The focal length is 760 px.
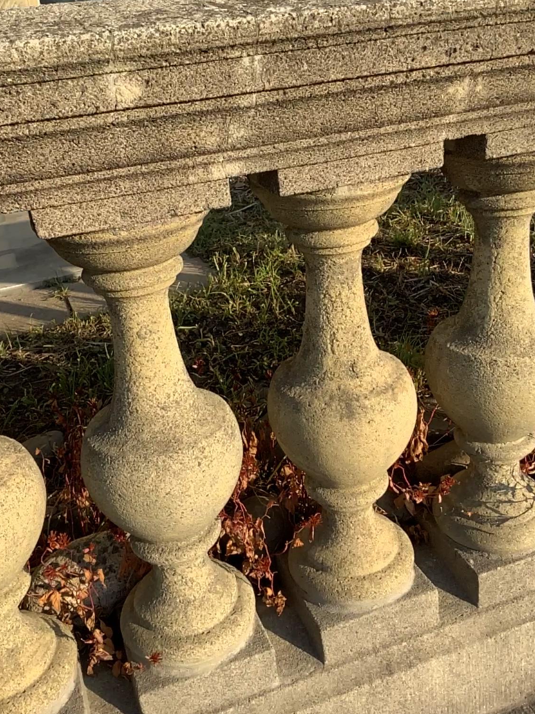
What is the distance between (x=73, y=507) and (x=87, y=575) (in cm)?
10

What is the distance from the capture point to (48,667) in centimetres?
99

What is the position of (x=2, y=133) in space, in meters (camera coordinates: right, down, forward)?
(-0.22, -0.19, 0.63)

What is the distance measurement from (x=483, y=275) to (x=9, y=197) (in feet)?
2.11

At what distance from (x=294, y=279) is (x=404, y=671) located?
1144 mm

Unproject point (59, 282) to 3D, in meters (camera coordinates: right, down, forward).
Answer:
(-0.65, -0.23, 2.35)

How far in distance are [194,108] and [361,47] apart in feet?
0.54

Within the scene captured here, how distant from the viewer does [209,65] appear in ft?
2.12

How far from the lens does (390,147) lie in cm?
82

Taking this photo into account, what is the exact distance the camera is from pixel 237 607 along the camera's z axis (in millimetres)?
1057

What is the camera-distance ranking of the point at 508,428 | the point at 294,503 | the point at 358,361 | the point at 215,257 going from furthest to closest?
the point at 215,257, the point at 294,503, the point at 508,428, the point at 358,361

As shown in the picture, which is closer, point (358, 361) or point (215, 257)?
point (358, 361)

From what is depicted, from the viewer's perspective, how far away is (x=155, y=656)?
1032 mm

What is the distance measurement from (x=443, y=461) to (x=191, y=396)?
529 mm

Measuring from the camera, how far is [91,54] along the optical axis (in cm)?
61

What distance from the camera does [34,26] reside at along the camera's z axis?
622 millimetres

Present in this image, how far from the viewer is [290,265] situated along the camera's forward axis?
2150 mm

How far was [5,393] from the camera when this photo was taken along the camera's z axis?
1689 millimetres

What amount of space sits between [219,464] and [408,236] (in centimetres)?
142

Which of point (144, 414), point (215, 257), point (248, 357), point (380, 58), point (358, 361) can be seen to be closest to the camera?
point (380, 58)

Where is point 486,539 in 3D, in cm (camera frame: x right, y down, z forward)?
(33, 27, 116)

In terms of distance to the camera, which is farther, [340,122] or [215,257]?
[215,257]

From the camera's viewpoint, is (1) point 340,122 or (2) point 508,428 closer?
(1) point 340,122
